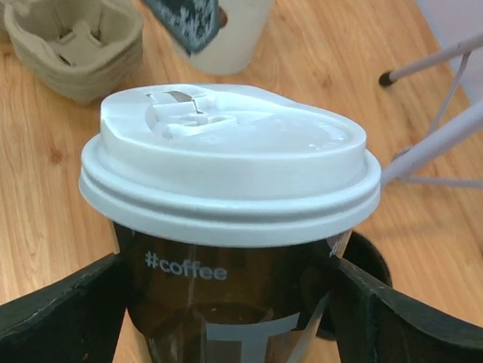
**Give the straight-line distance between the lidded cup at pixel (225, 327) and the tool tip. Use millimeters. A rough figure will do.**
39 millimeters

